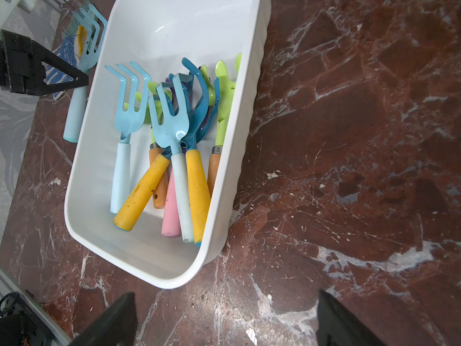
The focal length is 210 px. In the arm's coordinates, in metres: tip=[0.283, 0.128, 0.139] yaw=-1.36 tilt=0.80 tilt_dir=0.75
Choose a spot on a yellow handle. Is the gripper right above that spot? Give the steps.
Yellow handle: at (130, 212)
Going straight down, the gripper lands at: (286, 261)
Error right in the image: about -0.177 m
Error up in the image: about 0.048 m
Image right, in the arm's axes = (cos(yaw), sin(yaw)) = (cos(-1.36), sin(-1.36)) = (0.209, -0.978)
Image up, in the arm's axes = (-sin(yaw), cos(yaw)) = (0.978, 0.209)
Move = error right * image right + error up * image up = -0.177 * (0.209, -0.978) + 0.048 * (0.978, 0.209) = (0.010, 0.183) m
Goal = tip + move = (0.283, 0.128) + (0.010, 0.183) = (0.293, 0.311) m
Distance to move = sqrt(0.010^2 + 0.183^2) = 0.183 m
Lined up (within 0.02 m)? 0.183 >= 0.02, so no
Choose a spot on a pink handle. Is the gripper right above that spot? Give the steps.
Pink handle: at (171, 223)
Going straight down, the gripper lands at: (286, 261)
Error right in the image: about -0.133 m
Error up in the image: about 0.036 m
Image right, in the arm's axes = (cos(yaw), sin(yaw)) = (cos(-1.36), sin(-1.36)) = (0.209, -0.978)
Image up, in the arm's axes = (-sin(yaw), cos(yaw)) = (0.978, 0.209)
Move = error right * image right + error up * image up = -0.133 * (0.209, -0.978) + 0.036 * (0.978, 0.209) = (0.007, 0.138) m
Goal = tip + move = (0.283, 0.128) + (0.007, 0.138) = (0.290, 0.266) m
Distance to move = sqrt(0.007^2 + 0.138^2) = 0.138 m
Lined up (within 0.02 m)? 0.138 >= 0.02, so no
